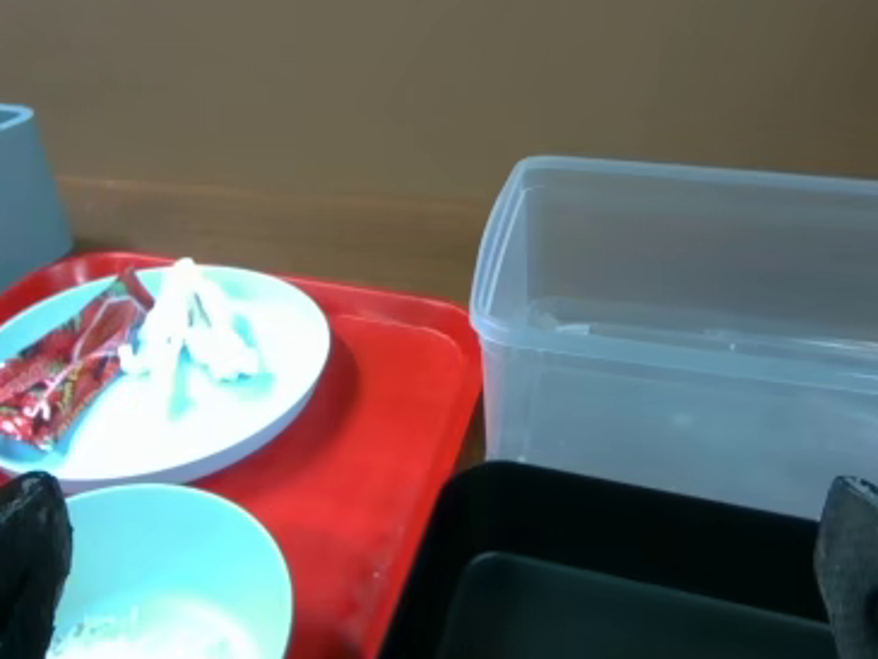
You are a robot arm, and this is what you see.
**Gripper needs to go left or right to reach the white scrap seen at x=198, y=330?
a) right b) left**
b) left

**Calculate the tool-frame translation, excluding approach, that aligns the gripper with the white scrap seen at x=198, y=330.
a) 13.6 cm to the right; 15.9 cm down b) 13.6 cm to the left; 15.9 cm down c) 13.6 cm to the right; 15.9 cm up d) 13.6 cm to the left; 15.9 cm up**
b) 13.6 cm to the left; 15.9 cm down

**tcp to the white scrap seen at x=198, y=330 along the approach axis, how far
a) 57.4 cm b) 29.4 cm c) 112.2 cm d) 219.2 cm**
b) 29.4 cm

